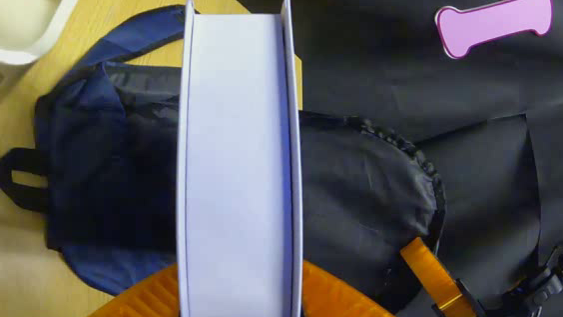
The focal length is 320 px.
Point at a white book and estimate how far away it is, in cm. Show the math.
Pixel: (236, 205)
Opposite edges: (176, 208), (300, 208)
Apparent size = 300 − 176 = 124 px
True size ≈ 3.9 cm
Distance from the camera = focal length × true size ÷ apparent size = 320 × 3.9 ÷ 124 = 10.1 cm
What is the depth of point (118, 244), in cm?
28.2
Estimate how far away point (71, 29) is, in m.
0.293
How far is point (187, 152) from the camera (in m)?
0.099
